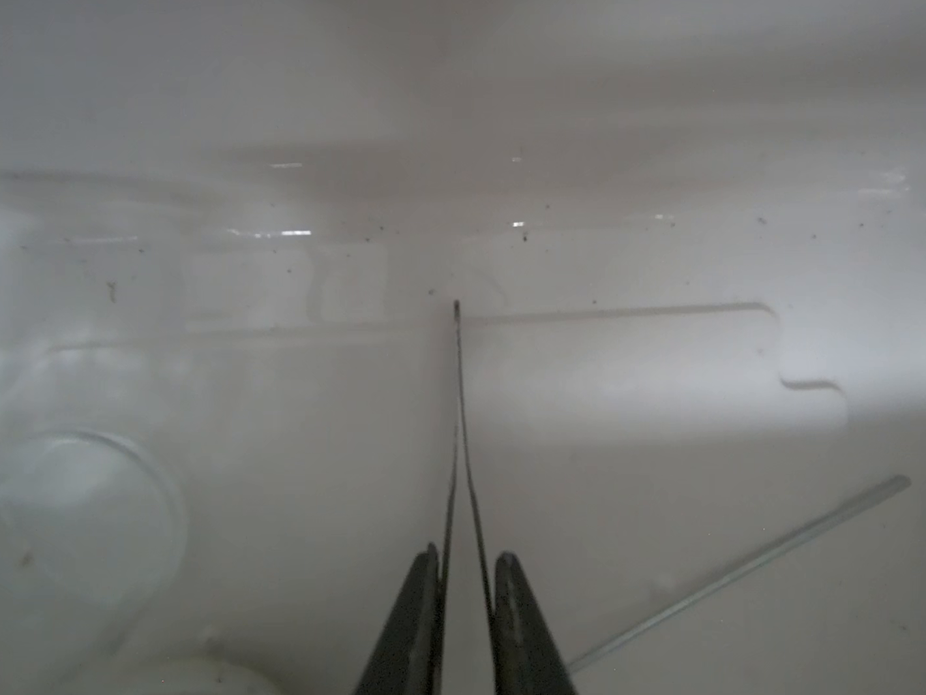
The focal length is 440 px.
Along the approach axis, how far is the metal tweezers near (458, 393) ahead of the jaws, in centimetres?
Around 2.4 centimetres.
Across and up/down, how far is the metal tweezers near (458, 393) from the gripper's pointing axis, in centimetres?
0.1 centimetres to the left and 2.9 centimetres up.
